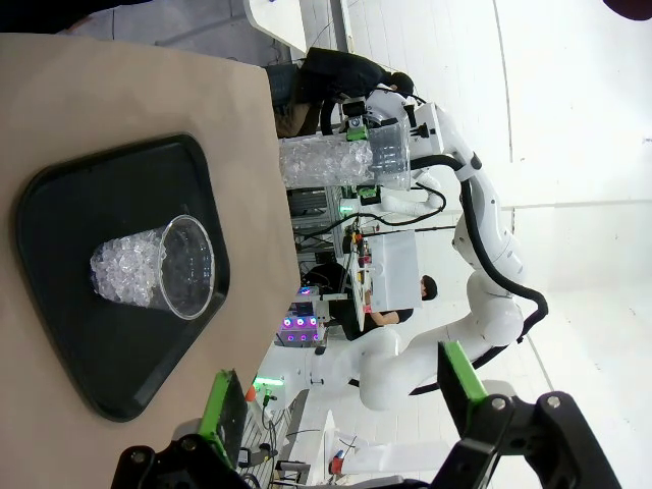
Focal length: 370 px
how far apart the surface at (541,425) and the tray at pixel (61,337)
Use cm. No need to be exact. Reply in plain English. As the crow flies, the surface at (541,425) to the tray at pixel (61,337) is 35 cm.
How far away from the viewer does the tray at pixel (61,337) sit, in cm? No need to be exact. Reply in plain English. The range from the camera to the tray at pixel (61,337) is 26 cm.
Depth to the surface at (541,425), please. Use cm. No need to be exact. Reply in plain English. The surface at (541,425) has a depth from the camera of 9 cm.
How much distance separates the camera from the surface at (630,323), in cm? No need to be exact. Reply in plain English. Looking through the camera, the surface at (630,323) is about 289 cm away.
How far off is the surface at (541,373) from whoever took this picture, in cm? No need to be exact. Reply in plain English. Seen from the camera, the surface at (541,373) lies at a depth of 279 cm.
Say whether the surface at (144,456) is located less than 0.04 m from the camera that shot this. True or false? False.
